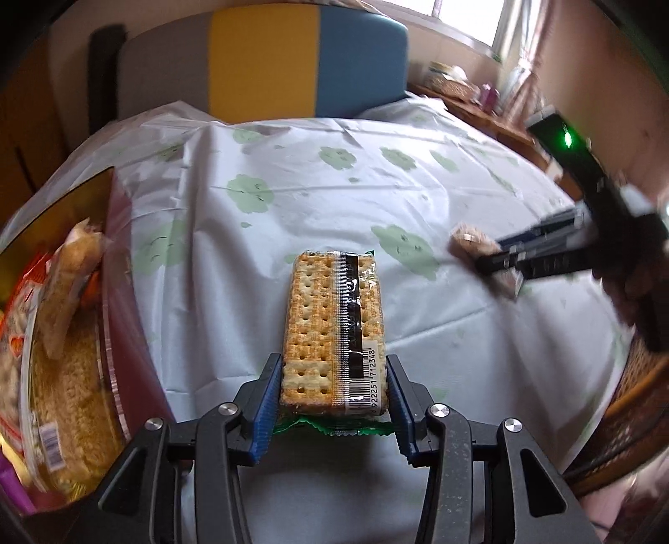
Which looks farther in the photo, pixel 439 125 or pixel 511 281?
pixel 439 125

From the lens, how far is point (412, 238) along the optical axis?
0.708ft

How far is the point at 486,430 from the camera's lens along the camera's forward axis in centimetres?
6.7

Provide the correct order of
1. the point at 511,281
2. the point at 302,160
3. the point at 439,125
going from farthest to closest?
the point at 439,125 → the point at 302,160 → the point at 511,281

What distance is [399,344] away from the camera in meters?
0.153

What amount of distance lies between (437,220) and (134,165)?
40.3 cm

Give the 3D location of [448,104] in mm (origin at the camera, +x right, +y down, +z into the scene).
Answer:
(489, -792, 789)

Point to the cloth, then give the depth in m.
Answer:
[376, 201], 0.242 m

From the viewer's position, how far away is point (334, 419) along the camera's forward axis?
103mm

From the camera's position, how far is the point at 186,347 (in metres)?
0.135

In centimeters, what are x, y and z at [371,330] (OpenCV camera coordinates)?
(1.8, 1.8, 11.9)

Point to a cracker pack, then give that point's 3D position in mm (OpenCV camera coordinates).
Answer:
(332, 330), at (0, 18, 119)

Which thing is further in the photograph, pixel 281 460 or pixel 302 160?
pixel 302 160

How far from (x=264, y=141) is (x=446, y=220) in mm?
252

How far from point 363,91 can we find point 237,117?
471mm

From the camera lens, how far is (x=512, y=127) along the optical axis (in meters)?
0.935

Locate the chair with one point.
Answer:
(268, 59)

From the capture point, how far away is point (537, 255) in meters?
0.128

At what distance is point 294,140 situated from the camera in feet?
1.003

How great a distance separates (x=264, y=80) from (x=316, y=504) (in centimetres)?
100.8
